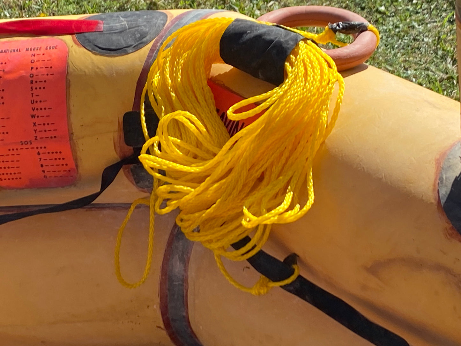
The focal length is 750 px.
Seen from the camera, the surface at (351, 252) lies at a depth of 900 millimetres.
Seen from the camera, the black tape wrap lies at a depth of 955 millimetres.
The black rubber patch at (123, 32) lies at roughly 1052 millimetres from the camera.
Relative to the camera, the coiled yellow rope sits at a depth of 923 millimetres.
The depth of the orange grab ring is 1099 millimetres.
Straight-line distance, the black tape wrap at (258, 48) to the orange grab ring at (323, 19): 188 millimetres.
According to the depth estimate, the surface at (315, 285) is 973 millimetres from the camera.
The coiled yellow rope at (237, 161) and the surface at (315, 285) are 196 millimetres apart.
